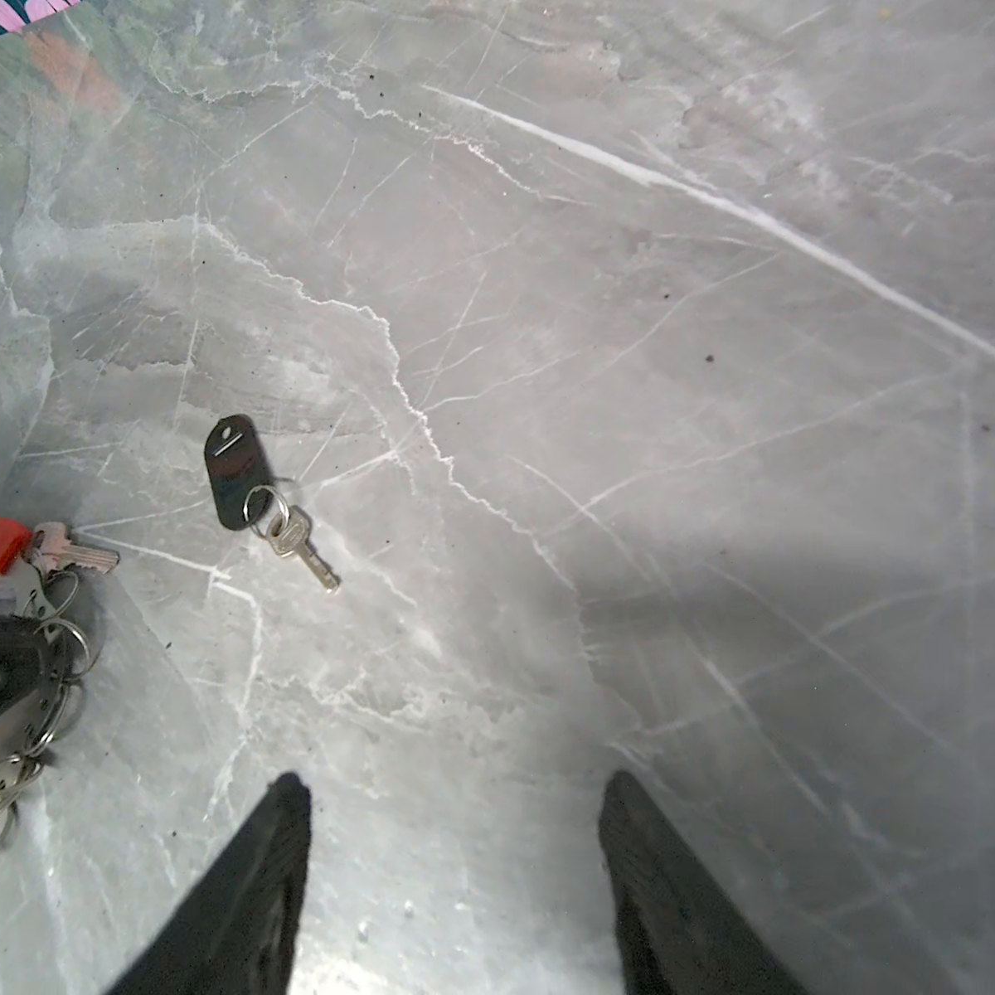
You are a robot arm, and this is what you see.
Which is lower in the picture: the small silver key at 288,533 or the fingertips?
the fingertips
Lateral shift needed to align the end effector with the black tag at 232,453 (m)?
left: 0.080 m
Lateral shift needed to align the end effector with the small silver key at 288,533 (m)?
left: 0.053 m
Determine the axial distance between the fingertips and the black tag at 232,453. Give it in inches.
5.2 in
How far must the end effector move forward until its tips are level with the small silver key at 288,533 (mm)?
101 mm
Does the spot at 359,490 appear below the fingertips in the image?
no
